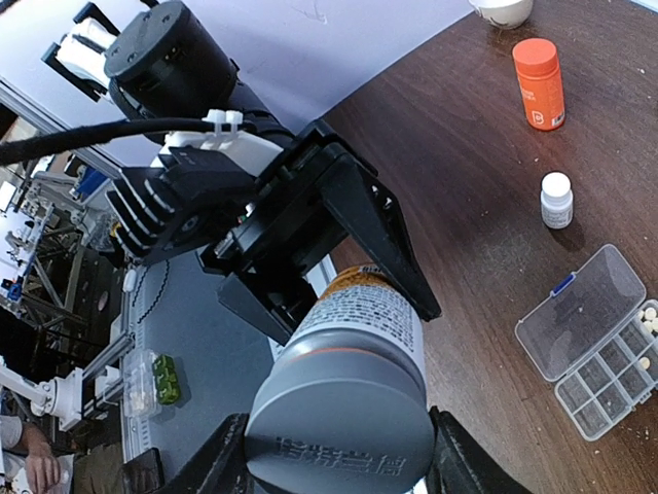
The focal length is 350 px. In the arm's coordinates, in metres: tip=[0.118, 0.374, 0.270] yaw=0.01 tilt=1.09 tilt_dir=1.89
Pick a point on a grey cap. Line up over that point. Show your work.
Grey cap: at (341, 424)
Going straight down, the gripper lands at: (339, 431)
Error right in the image: about 0.011 m
Error up in the image: about 0.001 m
Image right, in the arm's axes = (cos(yaw), sin(yaw)) = (cos(0.01), sin(0.01)) = (1.000, 0.010)
Image up, in the arm's axes = (-sin(yaw), cos(yaw)) = (-0.010, 1.000)
Move = error right * image right + error up * image up = 0.011 * (1.000, 0.010) + 0.001 * (-0.010, 1.000) = (0.011, 0.001) m
Target = tip + move = (0.118, 0.374) + (0.011, 0.001) = (0.129, 0.375) m
Distance to move = sqrt(0.011^2 + 0.001^2) = 0.011 m
Already lined up (within 0.02 m)? 0.011 < 0.02, so yes
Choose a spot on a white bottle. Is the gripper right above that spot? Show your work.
White bottle: at (556, 184)
Going straight down, the gripper lands at: (339, 431)
Error right in the image: about 0.129 m
Error up in the image: about 0.194 m
Image right, in the arm's axes = (cos(yaw), sin(yaw)) = (cos(0.01), sin(0.01)) = (1.000, 0.010)
Image up, in the arm's axes = (-sin(yaw), cos(yaw)) = (-0.010, 1.000)
Move = error right * image right + error up * image up = 0.129 * (1.000, 0.010) + 0.194 * (-0.010, 1.000) = (0.127, 0.195) m
Target = tip + move = (0.118, 0.374) + (0.127, 0.195) = (0.245, 0.569) m
Distance to move = sqrt(0.127^2 + 0.195^2) = 0.233 m
Lined up (within 0.02 m)? 0.233 >= 0.02, so no
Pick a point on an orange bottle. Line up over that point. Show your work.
Orange bottle: at (536, 54)
Going straight down, the gripper lands at: (339, 431)
Error right in the image: about 0.175 m
Error up in the image: about 0.327 m
Image right, in the arm's axes = (cos(yaw), sin(yaw)) = (cos(0.01), sin(0.01)) = (1.000, 0.010)
Image up, in the arm's axes = (-sin(yaw), cos(yaw)) = (-0.010, 1.000)
Move = error right * image right + error up * image up = 0.175 * (1.000, 0.010) + 0.327 * (-0.010, 1.000) = (0.172, 0.329) m
Target = tip + move = (0.118, 0.374) + (0.172, 0.329) = (0.290, 0.703) m
Distance to move = sqrt(0.172^2 + 0.329^2) = 0.371 m
Already lined up (within 0.02 m)? 0.371 >= 0.02, so no
